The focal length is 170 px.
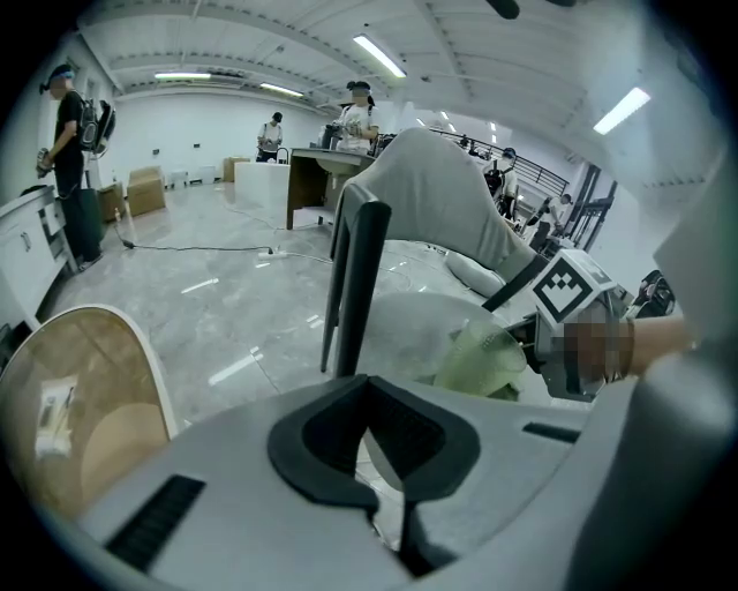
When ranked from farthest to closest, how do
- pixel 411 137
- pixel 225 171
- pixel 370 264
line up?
pixel 225 171 > pixel 411 137 > pixel 370 264

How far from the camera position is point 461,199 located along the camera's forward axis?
388 mm

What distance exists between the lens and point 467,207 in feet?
1.302

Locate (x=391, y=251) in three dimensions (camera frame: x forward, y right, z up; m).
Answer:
(1.765, 0.257, 0.425)

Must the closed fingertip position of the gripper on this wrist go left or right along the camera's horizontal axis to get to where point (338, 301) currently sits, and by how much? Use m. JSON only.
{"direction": "left", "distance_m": 0.055}

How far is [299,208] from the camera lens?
1.551 m

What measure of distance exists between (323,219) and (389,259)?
3.364 ft

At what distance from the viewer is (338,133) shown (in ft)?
3.311

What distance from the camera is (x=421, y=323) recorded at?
0.312 metres

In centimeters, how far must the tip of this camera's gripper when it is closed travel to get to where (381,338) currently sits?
15.7

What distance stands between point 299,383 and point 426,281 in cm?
122.5

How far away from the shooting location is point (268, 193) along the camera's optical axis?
1.964 m

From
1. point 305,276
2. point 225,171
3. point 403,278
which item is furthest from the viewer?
point 225,171

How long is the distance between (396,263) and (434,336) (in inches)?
51.58

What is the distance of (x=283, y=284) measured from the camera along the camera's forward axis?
0.971 m

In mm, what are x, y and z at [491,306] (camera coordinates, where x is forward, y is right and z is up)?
(452, 371, -42)

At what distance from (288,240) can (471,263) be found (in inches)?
67.31

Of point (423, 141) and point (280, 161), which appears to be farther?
point (280, 161)

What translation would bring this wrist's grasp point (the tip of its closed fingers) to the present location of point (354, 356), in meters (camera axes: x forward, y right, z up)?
(0.040, -0.019, -0.004)

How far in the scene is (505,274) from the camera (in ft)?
1.322

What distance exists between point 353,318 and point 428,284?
1373 millimetres

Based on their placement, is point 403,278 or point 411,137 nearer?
point 411,137

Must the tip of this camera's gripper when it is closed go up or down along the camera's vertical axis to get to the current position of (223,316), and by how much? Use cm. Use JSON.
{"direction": "down", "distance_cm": 6.3}

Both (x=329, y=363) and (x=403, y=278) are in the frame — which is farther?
(x=403, y=278)

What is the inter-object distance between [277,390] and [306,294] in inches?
21.34

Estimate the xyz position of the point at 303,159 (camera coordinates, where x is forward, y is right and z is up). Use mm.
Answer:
(1284, -556, 1175)

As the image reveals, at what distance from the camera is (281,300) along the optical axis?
2.859 ft
